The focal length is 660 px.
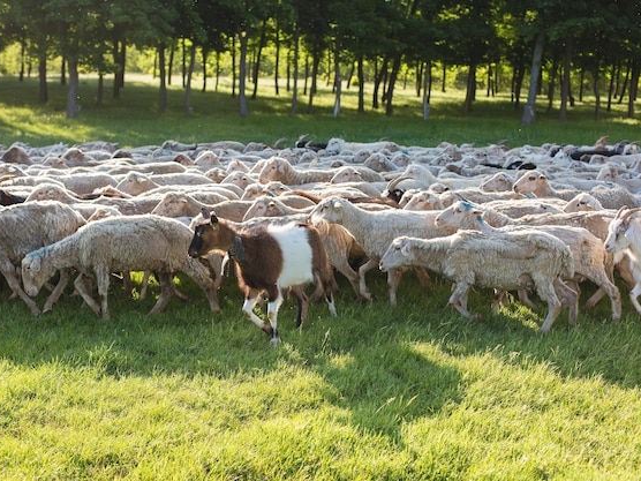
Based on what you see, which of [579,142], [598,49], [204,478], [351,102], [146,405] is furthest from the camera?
[351,102]

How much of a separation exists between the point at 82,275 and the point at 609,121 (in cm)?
3355

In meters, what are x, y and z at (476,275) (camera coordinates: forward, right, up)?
(7.00, 1.66, -0.37)

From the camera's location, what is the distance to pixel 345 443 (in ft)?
15.2

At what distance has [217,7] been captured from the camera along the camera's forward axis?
3601cm

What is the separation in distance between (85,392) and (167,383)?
649 mm

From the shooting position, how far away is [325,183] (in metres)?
12.0

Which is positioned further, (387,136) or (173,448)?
(387,136)

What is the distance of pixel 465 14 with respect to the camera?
37.7 m

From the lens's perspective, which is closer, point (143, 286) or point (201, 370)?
point (201, 370)

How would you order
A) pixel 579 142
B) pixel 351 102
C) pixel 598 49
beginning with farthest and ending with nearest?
pixel 351 102 > pixel 598 49 > pixel 579 142

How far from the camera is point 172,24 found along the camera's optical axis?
35.1 m

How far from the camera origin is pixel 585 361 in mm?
6023

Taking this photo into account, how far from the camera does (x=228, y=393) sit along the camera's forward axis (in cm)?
527

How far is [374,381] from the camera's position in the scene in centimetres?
564

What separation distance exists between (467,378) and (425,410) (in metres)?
0.63

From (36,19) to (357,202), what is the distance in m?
28.5

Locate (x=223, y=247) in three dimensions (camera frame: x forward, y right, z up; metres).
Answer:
(6.49, -0.96, -0.07)

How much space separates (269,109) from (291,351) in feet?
114

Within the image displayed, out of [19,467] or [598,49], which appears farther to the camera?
[598,49]

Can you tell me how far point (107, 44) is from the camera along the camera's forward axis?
110 feet

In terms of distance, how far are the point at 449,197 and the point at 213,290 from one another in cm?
394

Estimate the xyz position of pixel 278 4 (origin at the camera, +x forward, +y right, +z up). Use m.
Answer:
(33.84, -2.17, 12.19)
